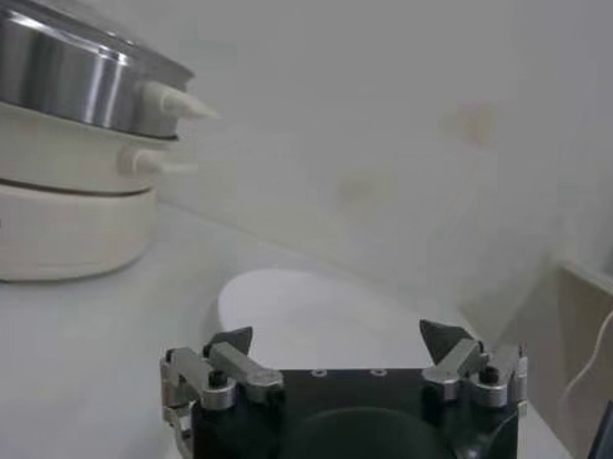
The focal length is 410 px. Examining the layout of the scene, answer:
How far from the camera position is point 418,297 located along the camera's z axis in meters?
0.744

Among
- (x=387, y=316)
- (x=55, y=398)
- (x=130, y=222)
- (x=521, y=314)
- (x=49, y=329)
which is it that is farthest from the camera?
(x=521, y=314)

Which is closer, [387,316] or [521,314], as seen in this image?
[387,316]

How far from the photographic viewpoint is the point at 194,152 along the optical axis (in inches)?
28.92

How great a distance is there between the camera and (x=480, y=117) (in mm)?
703

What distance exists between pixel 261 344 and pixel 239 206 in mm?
403

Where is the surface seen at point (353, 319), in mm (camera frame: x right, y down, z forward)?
(61, 115, 520)

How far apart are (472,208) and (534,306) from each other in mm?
232

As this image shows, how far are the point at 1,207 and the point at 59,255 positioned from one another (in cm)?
5.9

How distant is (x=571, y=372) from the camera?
29.94 inches

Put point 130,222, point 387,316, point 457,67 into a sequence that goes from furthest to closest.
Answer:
point 457,67
point 387,316
point 130,222

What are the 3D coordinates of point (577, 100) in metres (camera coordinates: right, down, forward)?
(0.468, -0.223, 0.692)

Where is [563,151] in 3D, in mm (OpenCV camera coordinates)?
(455, -138, 709)

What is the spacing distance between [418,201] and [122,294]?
1.697ft

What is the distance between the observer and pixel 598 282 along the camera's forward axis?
2.067 feet

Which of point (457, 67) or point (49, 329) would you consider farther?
point (457, 67)

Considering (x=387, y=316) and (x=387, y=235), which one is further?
(x=387, y=235)

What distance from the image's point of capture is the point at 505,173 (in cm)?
71.9

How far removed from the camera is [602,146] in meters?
0.704

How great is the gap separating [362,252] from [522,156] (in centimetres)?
32.9

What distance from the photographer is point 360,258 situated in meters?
0.757

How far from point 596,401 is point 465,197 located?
0.382 meters

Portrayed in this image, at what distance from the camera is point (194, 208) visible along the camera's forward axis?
2.471 feet
